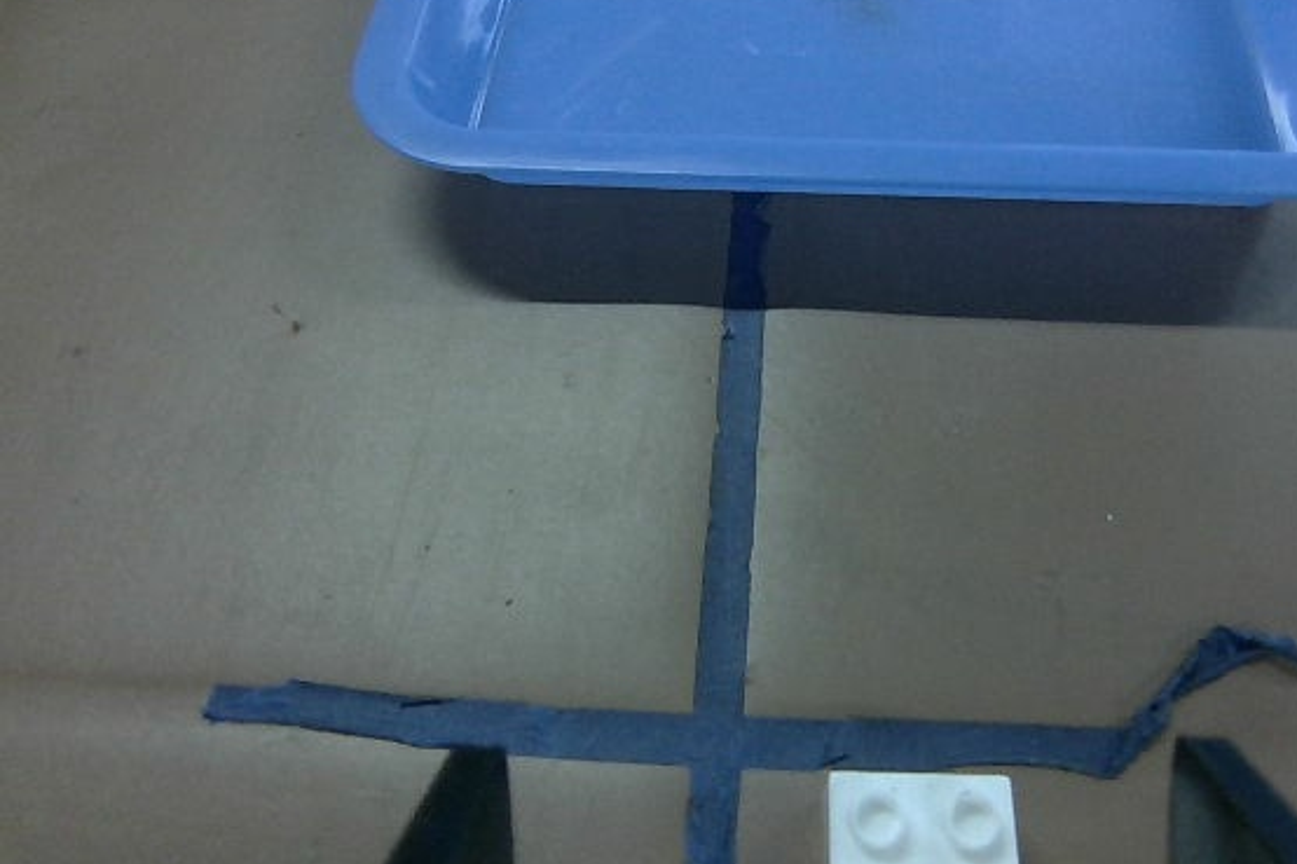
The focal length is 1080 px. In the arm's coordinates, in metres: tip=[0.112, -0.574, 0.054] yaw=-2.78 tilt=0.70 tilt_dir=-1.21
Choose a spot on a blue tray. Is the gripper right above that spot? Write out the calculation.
Blue tray: at (1085, 8)
Spot straight below the gripper: (828, 821)
Gap right in the picture ≈ 0.090 m
Gap up in the picture ≈ 0.232 m
Picture right, in the arm's axes = (cos(yaw), sin(yaw)) = (cos(-2.78), sin(-2.78)) = (-0.935, -0.354)
Picture up, in the arm's axes = (-sin(yaw), cos(yaw)) = (0.354, -0.935)
Move = gap right * picture right + gap up * picture up = 0.090 * (-0.935, -0.354) + 0.232 * (0.354, -0.935) = (-0.002, -0.249) m
Target = tip + move = (0.112, -0.574) + (-0.002, -0.249) = (0.110, -0.823) m
Length of the move = sqrt((-0.002)^2 + (-0.249)^2) = 0.249 m
Lined up (within 0.02 m)? 0.249 >= 0.02, so no
